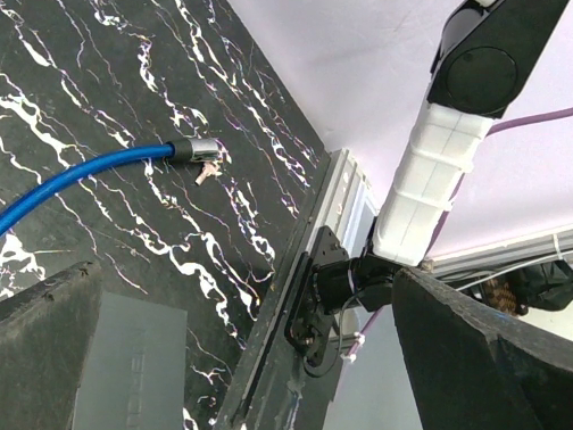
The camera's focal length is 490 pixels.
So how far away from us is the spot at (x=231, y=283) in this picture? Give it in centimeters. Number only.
53
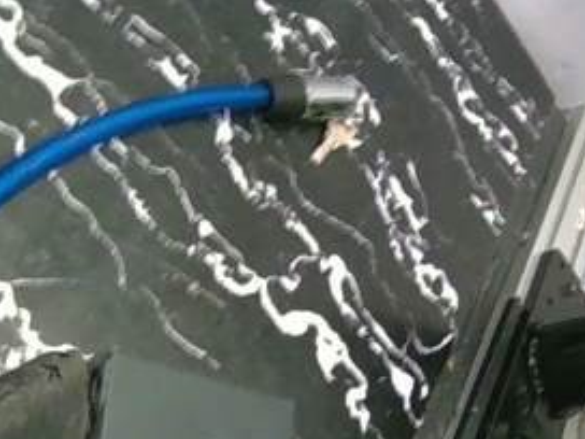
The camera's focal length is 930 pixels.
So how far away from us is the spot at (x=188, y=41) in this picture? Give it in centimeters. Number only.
49
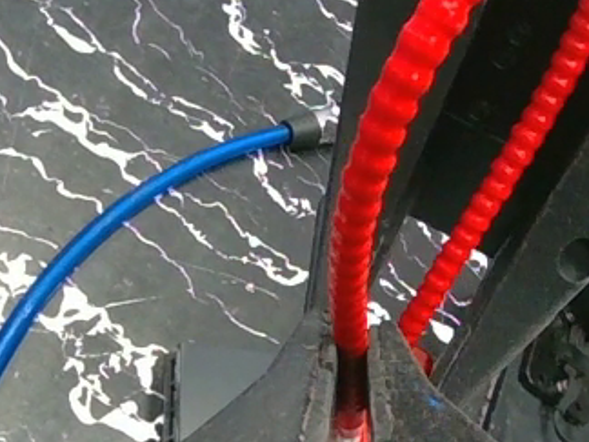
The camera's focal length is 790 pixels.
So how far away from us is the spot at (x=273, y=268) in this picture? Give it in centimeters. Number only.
51
